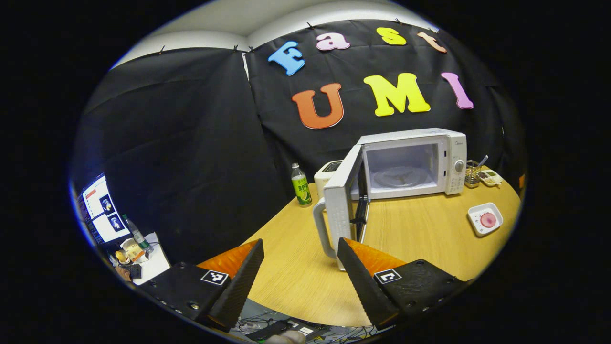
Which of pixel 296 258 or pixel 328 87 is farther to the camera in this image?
pixel 328 87

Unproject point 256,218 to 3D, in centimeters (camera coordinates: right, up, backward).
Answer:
(-30.1, -31.4, -88.4)

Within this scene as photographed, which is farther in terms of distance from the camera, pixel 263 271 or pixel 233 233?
pixel 233 233

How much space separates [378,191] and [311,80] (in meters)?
0.773

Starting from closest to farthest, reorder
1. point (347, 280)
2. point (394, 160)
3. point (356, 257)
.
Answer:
point (356, 257), point (347, 280), point (394, 160)

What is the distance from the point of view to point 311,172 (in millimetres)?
909

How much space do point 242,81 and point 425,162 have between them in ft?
3.680

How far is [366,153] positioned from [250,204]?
2.351ft

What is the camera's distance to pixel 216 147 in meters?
0.723

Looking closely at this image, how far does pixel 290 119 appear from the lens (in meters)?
0.848

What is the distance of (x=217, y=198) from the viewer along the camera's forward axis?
742 mm

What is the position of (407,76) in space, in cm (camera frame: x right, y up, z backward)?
(58.0, 62.5, -52.9)

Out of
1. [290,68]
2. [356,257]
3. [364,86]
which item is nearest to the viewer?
[356,257]

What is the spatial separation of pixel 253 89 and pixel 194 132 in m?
0.488

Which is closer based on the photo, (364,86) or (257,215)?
(364,86)

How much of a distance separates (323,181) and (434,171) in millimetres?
409

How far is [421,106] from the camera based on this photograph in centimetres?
56.7

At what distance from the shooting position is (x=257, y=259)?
0.112 metres

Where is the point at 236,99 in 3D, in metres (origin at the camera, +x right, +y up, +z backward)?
(-0.412, 0.515, -0.752)

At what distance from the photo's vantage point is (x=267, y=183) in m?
0.913

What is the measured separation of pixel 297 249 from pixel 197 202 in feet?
2.109

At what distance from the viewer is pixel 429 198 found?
39.6 cm

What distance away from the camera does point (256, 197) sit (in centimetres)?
87.9
